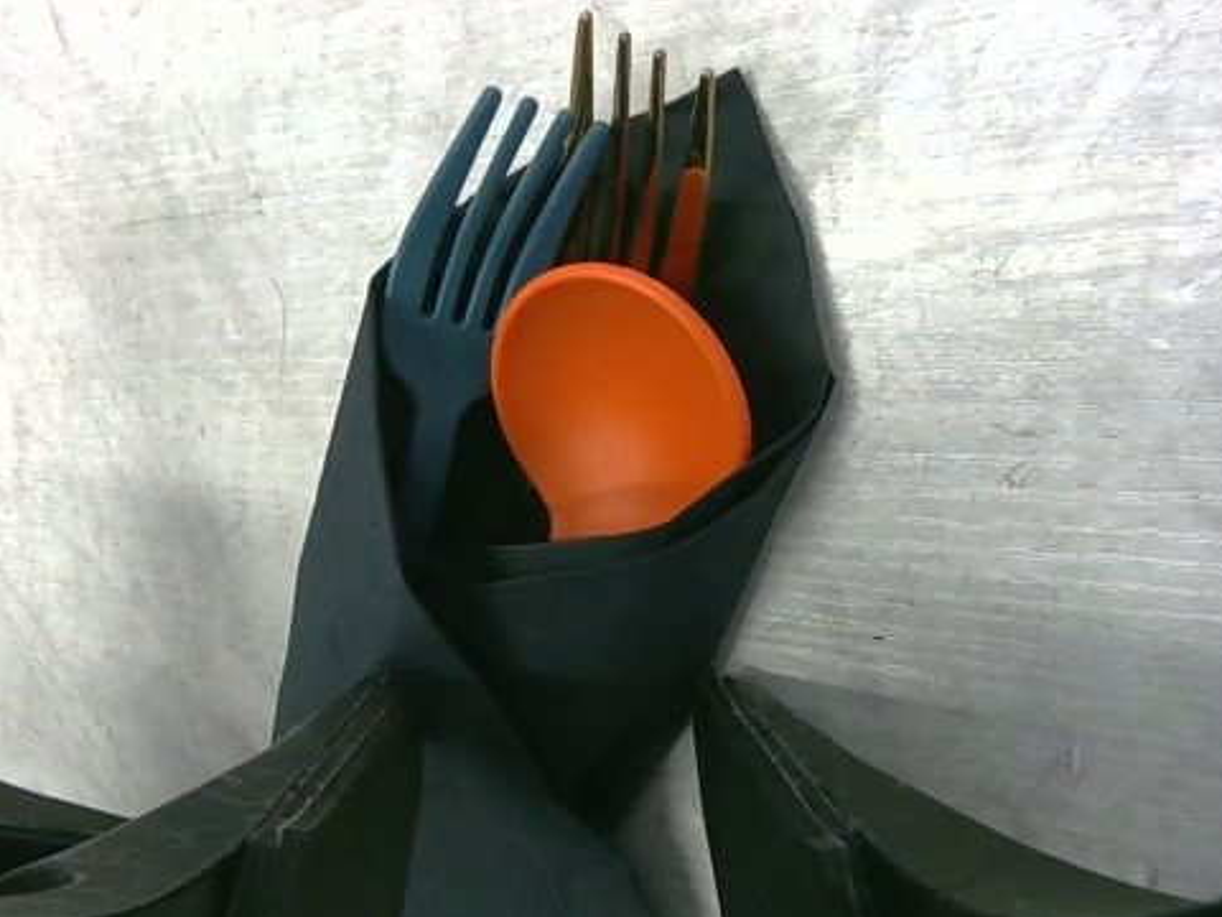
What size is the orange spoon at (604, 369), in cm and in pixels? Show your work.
Actual span ≈ 3.6 cm
Endpoints: (558, 269), (674, 519)
Span in pixels = √((674 - 558)² + (519 - 269)²) = 276 px
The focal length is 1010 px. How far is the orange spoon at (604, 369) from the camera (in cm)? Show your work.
Distance from the camera = focal length · actual span / span in pixels = 1010 · 3.6 / 276 = 13.2 cm
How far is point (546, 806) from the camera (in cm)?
15.8
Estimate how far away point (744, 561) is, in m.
0.138
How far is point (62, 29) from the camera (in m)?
0.224
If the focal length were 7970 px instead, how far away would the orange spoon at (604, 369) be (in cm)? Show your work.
Distance from the camera = focal length · actual span / span in pixels = 7970 · 3.6 / 276 = 104.0 cm
